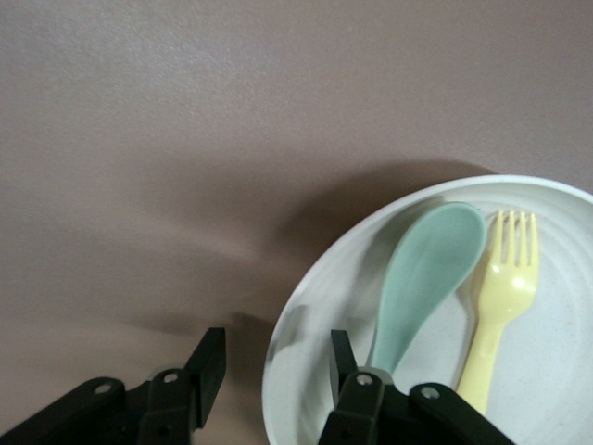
How far is the spoon near x=426, y=269 located from the fork near x=500, y=306? -> The spoon near x=426, y=269 and the fork near x=500, y=306 sit about 48 mm from each other.
distance from camera to the fork near x=500, y=306? -> The fork near x=500, y=306 appears at a camera distance of 176 mm.
What's the straight distance from point x=467, y=266 over to point x=375, y=431? -> A string stretched from point x=467, y=266 to point x=375, y=431 would measure 96 mm.
